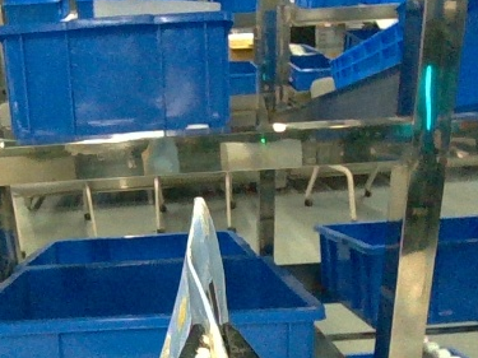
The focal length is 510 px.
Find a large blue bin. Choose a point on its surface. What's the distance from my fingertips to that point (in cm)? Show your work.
Where the fingertips would meet: at (208, 343), depth ≈ 10.0 cm
Large blue bin: at (143, 73), depth ≈ 76.0 cm
Forward = object depth - fingertip depth = 76.0 - 10.0 = 66.0 cm
Right of the fingertips ≈ -4.0 cm
Down from the fingertips ≈ -25.2 cm
Total distance = sqrt(forward^2 + right^2 + down^2) = sqrt(66.0^2 + (-4.0)^2 + (-25.2)^2) = 70.8 cm
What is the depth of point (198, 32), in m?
0.747
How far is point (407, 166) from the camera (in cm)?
49.3
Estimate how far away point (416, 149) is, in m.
0.482
